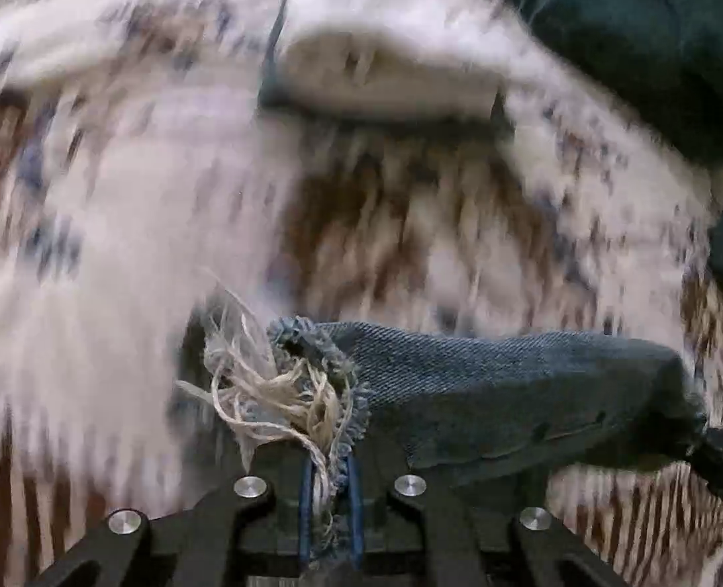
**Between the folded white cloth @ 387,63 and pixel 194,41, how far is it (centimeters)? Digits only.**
24.7

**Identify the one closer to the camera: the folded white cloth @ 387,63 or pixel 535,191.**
folded white cloth @ 387,63

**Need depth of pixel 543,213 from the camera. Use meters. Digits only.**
0.438

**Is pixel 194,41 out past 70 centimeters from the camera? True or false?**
false

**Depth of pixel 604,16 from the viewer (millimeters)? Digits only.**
511

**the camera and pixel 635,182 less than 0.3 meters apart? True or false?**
false

